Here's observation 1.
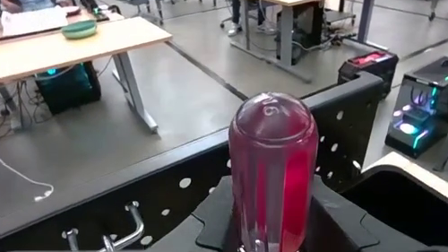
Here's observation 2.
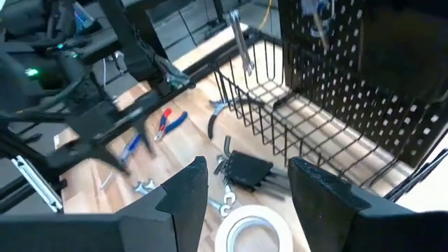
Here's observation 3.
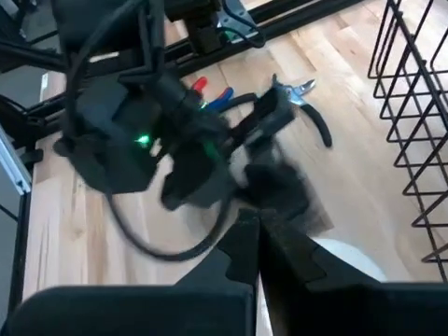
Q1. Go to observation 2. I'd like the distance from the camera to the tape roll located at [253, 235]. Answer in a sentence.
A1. The tape roll located at [253, 235] has a depth from the camera of 38 cm.

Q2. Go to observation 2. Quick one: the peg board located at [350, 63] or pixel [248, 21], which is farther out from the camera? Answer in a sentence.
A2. Out of pixel [248, 21] and the peg board located at [350, 63], the one further from the camera is pixel [248, 21].

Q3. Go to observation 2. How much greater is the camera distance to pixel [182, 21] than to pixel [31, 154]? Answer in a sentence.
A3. Subtracting the depth of pixel [31, 154] from that of pixel [182, 21] gives 242 cm.

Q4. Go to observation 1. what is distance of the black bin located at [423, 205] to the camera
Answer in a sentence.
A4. The estimated depth of the black bin located at [423, 205] from the camera is 18 cm.

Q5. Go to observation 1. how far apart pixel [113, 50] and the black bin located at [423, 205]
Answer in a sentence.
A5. The direct distance between pixel [113, 50] and the black bin located at [423, 205] works out to 211 cm.

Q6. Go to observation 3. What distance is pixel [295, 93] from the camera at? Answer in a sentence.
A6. The estimated depth of pixel [295, 93] from the camera is 44 cm.

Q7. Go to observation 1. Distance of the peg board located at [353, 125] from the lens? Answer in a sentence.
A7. From where the picture was taken, the peg board located at [353, 125] is about 18 cm away.

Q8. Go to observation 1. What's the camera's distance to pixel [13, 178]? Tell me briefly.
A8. The scene depth at pixel [13, 178] is 223 cm.

